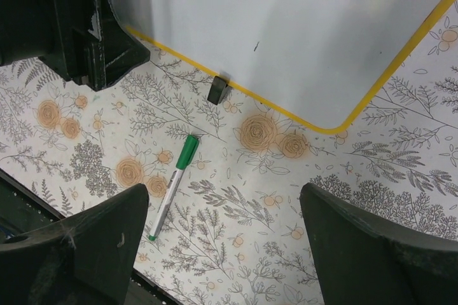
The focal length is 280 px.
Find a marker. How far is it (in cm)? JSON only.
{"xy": [191, 141], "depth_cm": 32.0}
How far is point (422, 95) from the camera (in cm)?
26.8
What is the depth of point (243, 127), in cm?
31.3
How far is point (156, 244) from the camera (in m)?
0.352
